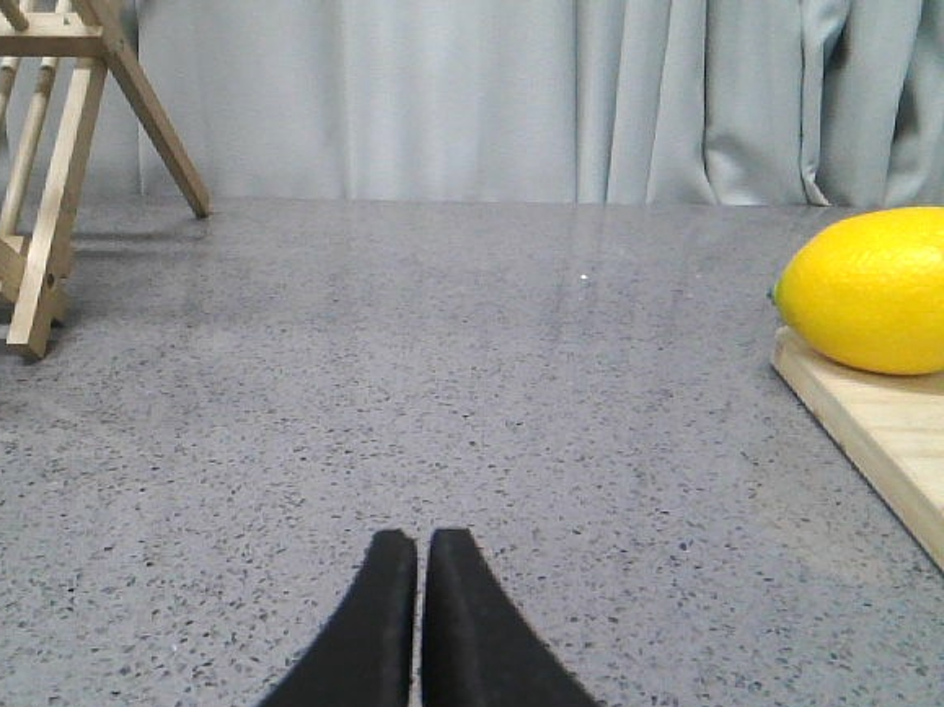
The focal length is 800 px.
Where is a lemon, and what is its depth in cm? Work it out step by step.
Location: (863, 292)
Endpoints: (858, 215), (858, 367)
Apparent size = 367 - 215 = 152 px
Real size ≈ 6.1 cm
Distance from the camera = focal length · real size / apparent size = 800 · 6.1 / 152 = 32.1 cm
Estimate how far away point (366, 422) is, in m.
0.33
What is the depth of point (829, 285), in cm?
31.5
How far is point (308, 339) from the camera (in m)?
0.41
